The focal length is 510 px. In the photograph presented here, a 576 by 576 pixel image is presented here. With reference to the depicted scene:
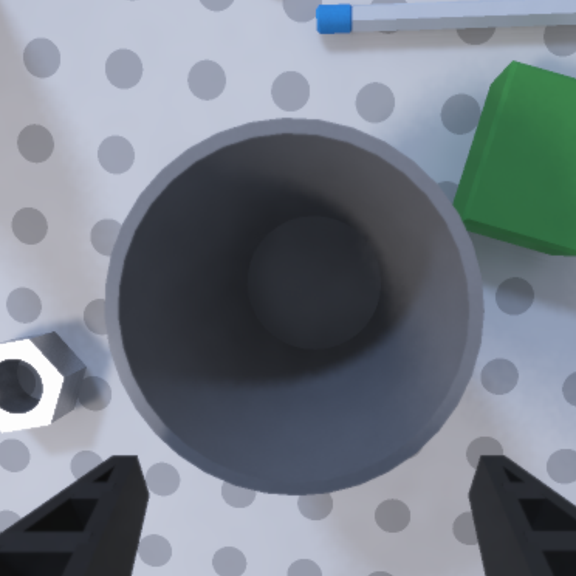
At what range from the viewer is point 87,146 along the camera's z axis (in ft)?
0.65

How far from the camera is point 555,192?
0.507 feet

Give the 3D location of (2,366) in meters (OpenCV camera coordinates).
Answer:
(-0.106, 0.029, 0.196)

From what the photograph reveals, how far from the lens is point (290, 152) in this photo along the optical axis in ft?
0.38

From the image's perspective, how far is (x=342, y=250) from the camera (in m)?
0.18

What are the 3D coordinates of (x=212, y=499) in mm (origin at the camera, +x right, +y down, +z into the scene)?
(-30, 85, 204)

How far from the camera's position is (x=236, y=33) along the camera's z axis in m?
0.19

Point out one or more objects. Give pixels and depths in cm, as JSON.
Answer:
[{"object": "block", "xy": [541, 158], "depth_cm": 15.4}, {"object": "cup", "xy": [294, 307], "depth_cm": 18.9}, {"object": "pencil", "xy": [491, 13], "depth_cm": 16.9}, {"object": "nut", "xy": [8, 390], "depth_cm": 20.1}]

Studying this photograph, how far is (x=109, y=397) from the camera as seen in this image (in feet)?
0.67

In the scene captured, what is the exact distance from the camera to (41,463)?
0.690ft

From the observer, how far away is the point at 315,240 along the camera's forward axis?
18.6cm
